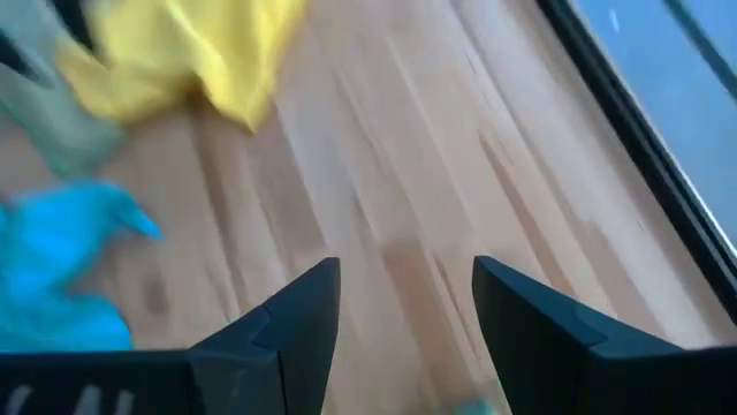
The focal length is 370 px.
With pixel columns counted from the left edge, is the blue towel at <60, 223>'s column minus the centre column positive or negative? negative
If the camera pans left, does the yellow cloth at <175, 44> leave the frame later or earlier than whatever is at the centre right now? later
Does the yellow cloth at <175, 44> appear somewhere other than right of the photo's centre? yes
